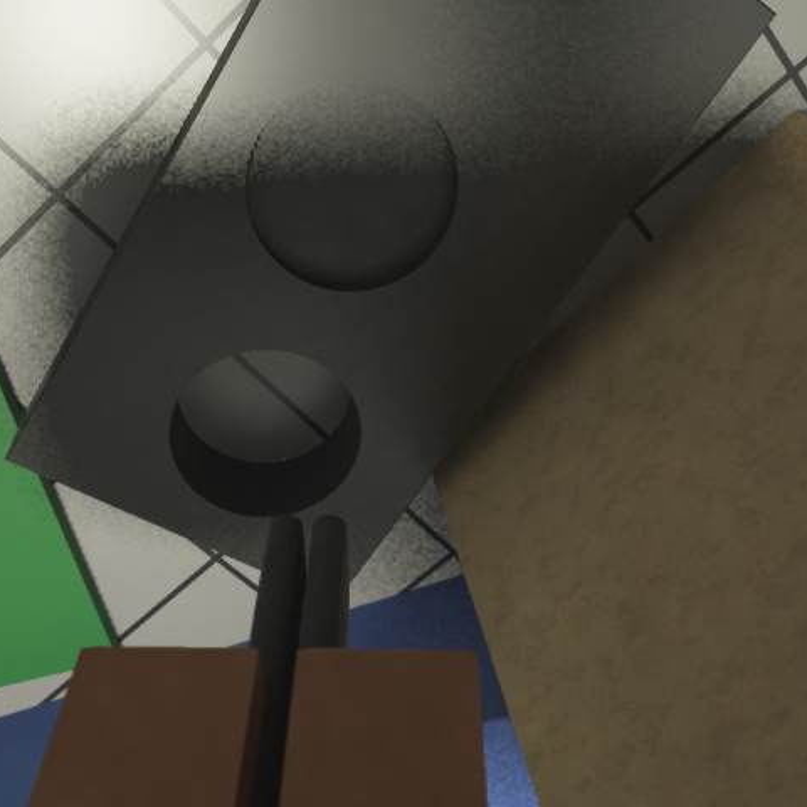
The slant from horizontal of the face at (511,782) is 0 degrees.
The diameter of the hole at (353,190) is 3.6 cm.
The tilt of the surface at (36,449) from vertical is 90 degrees.
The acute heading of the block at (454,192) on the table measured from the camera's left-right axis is 56 degrees.
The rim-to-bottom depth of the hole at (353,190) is 0.5 cm.
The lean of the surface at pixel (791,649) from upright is 0 degrees.
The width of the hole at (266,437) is 3.6 cm.
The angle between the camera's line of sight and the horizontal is 61 degrees.
